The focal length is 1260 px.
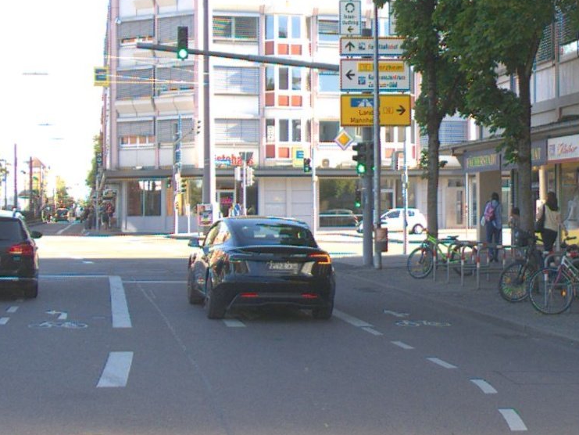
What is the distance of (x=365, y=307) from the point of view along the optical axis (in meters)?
20.9

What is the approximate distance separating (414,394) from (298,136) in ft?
223

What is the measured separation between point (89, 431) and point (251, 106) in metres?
68.8

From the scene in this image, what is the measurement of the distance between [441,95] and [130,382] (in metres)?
19.4

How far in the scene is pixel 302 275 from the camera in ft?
57.2

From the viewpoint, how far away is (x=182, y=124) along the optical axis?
3027 inches

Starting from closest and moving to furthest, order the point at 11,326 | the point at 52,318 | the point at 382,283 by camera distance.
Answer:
the point at 11,326, the point at 52,318, the point at 382,283

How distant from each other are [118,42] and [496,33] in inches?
2518

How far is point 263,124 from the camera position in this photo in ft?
255

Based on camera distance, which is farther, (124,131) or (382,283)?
(124,131)

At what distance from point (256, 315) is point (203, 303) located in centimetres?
174

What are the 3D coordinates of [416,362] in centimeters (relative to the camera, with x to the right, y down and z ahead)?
(133, 146, 1326)

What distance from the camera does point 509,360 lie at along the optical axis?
13406 mm

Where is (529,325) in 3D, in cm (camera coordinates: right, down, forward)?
(326, 141, 1704)

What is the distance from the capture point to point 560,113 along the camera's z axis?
3268 cm

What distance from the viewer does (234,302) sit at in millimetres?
17306

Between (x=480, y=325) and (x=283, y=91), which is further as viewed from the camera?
(x=283, y=91)

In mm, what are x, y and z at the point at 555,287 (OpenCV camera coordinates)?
(3964, 997, 18622)

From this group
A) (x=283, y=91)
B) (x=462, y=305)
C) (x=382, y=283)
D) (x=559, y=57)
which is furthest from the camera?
(x=283, y=91)

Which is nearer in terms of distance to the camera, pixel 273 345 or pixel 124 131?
pixel 273 345

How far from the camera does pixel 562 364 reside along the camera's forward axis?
42.4 feet

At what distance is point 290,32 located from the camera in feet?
254

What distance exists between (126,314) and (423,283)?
320 inches
